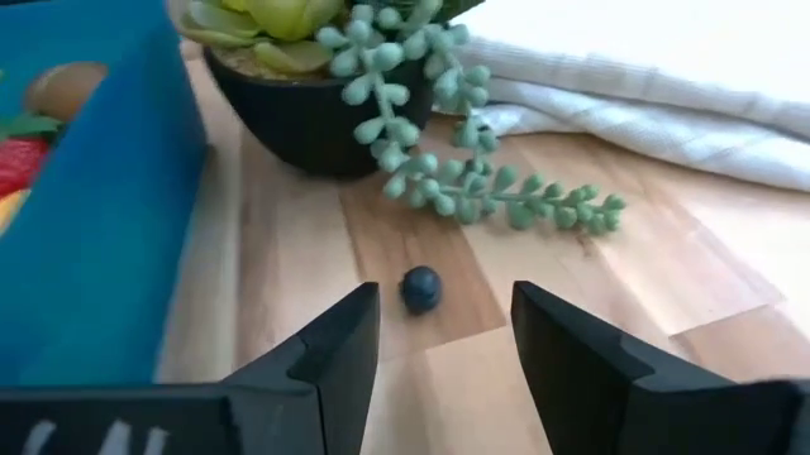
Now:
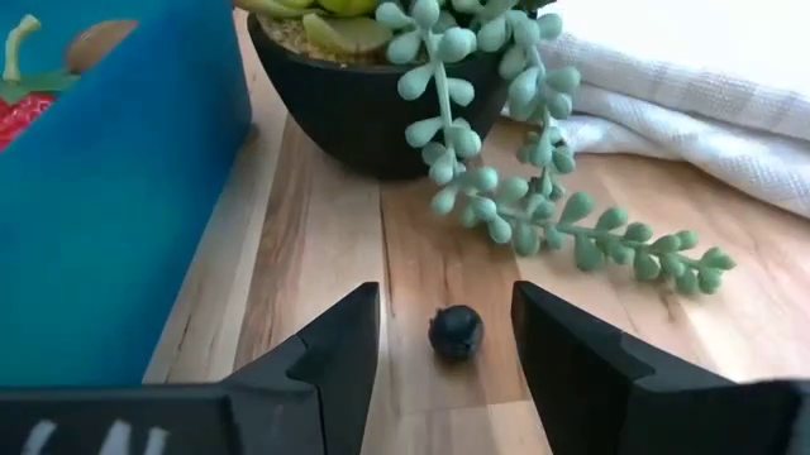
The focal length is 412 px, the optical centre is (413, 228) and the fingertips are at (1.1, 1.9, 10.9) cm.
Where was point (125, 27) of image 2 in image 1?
[89, 69]
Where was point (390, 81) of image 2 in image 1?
[335, 91]
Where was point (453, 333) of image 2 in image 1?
[419, 291]
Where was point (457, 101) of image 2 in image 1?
[395, 102]
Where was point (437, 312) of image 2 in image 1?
[403, 276]
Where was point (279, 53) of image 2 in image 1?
[236, 78]
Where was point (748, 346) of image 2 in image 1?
[645, 266]
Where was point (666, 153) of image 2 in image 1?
[571, 127]
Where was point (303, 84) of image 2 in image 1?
[260, 102]
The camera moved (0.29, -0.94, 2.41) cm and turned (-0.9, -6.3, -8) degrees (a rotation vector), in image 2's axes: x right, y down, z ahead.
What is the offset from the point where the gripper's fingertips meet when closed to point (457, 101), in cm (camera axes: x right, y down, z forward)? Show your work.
Same point in image 1: (395, 102)
Lens distortion: small
Corrected for the turn = (395, 102) rotated by (0.9, 6.3, 8) degrees = (459, 96)
Parallax in y = 96 − 101 = -5 px, too small to triangulate
Depth ≈ 11.9 cm
Right of the camera = (x − centre x) × depth / focal length = (457 − 413) × 11.9 / 412 = 1.3 cm
Down from the camera = (y − centre y) × depth / focal length = (101 − 228) × 11.9 / 412 = -3.7 cm
From the fingertips = (right, down, depth) − fingertips = (1.3, -3.7, 11.9) − (1.1, 1.9, 10.9) = (0.2, -5.6, 1.0) cm
Between the fingers? no
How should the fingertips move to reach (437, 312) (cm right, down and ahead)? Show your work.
Same point in image 1: (403, 276)
Lens distortion: small
Corrected for the turn = (403, 276) rotated by (0.9, 6.3, 8) degrees = (442, 271)
Parallax in y = 271 − 312 = -41 px
Pixels from centre = 271 − 228 = 43 px
Depth = (focal length × move down − pixels from centre × move ahead) / parallax = (412 × (-0.94) − 43 × 2.41) / (-41) = (-387.28 − 103.63) / (-41) = -490.91 / (-41) = 12.0 cm
Right of the camera = (x − centre x) × depth / focal length = (437 − 413) × 12.0 / 412 = 0.7 cm
Down from the camera = (y − centre y) × depth / focal length = (312 − 228) × 12.0 / 412 = 2.4 cm
From the fingertips = (right, down, depth) − fingertips = (0.7, 2.4, 12.0) − (1.1, 1.9, 10.9) = (-0.4, 0.5, 1.1) cm
Between the fingers? maybe
